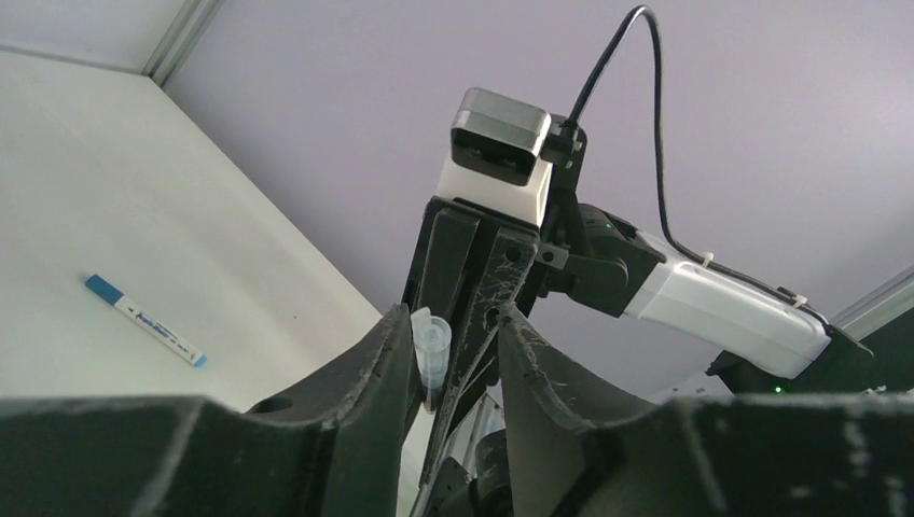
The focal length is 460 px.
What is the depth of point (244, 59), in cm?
74.2
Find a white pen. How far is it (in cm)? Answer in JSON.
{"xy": [109, 293], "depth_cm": 40.8}
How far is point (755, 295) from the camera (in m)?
0.365
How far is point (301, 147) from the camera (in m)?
0.760
